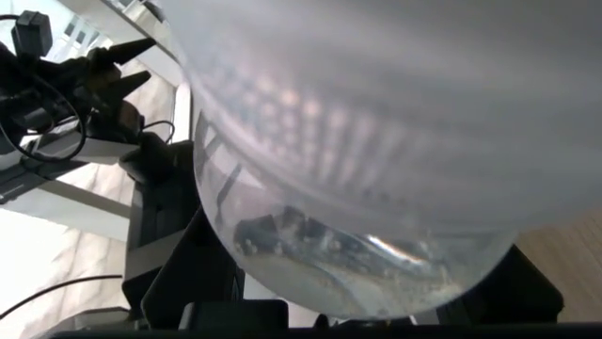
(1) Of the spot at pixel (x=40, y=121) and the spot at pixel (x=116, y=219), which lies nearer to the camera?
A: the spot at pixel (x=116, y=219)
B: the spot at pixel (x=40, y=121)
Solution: B
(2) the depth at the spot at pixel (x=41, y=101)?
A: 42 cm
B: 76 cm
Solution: A
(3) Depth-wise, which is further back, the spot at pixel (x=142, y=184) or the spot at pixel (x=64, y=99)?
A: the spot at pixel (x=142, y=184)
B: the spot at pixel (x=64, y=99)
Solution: A
